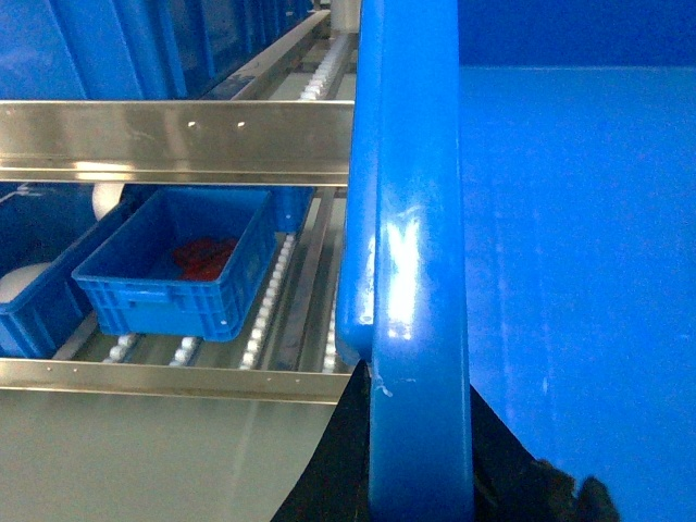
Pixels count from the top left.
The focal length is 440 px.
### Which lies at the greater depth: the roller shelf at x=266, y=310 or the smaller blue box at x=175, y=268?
smaller blue box

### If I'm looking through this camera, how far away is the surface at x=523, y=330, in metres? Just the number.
0.238

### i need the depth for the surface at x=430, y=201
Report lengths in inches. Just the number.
3.0

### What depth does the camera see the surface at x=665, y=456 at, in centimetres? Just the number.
21.4

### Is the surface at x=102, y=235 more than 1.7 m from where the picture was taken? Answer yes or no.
No

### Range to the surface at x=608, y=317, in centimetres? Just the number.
23.8

